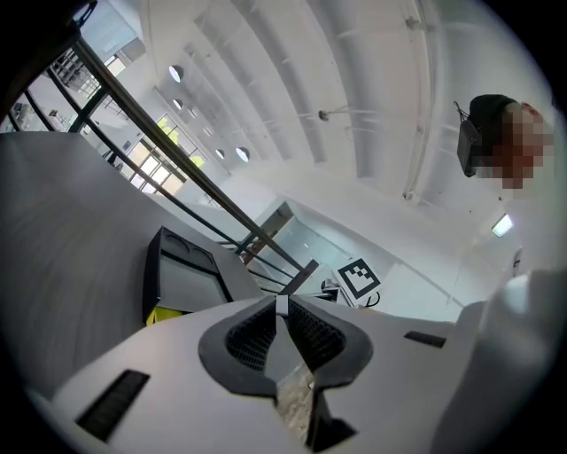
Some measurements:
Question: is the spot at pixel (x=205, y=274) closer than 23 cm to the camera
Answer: No

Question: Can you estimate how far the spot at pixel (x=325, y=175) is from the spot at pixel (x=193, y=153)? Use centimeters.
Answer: 563.9 cm

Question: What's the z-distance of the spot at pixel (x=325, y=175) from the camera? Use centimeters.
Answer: 333.3 cm

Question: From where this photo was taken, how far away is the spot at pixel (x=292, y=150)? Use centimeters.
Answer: 368.4 cm

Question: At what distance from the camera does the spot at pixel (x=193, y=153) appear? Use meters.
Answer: 4.849 m

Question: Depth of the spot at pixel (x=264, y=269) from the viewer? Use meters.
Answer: 4.371 m

